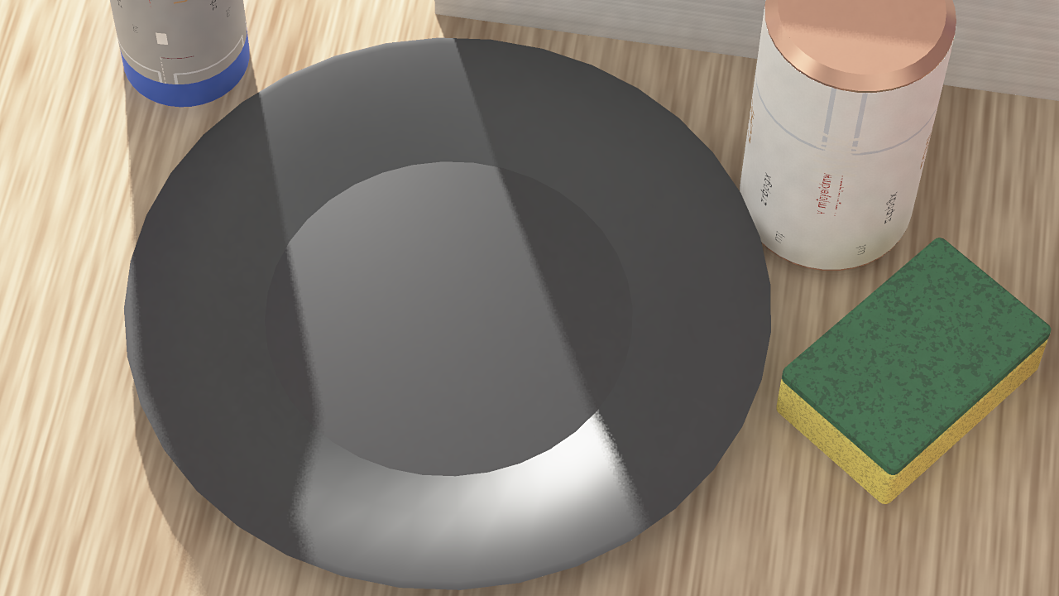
Depth of the spot at pixel (787, 82) from the viewer? 35.8 inches.
Give me the depth of the can located at (842, 124). 35.8 inches.
The plate located at (448, 314) closer than 20 inches to the lens? (Y/N) N.
